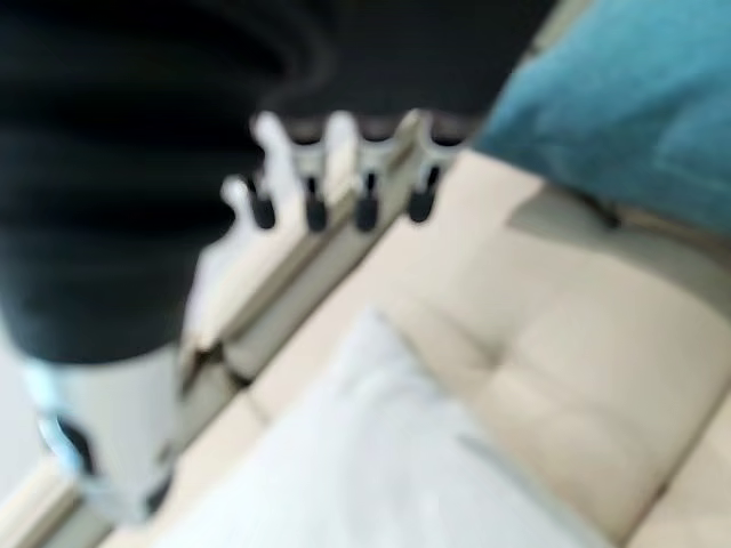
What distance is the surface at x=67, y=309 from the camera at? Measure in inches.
3.4 inches
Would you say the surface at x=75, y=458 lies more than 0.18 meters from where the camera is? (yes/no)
no
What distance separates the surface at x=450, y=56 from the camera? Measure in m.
0.075 meters
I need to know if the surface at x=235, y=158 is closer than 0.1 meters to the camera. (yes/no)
yes
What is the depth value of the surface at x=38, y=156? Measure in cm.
6.5 centimeters
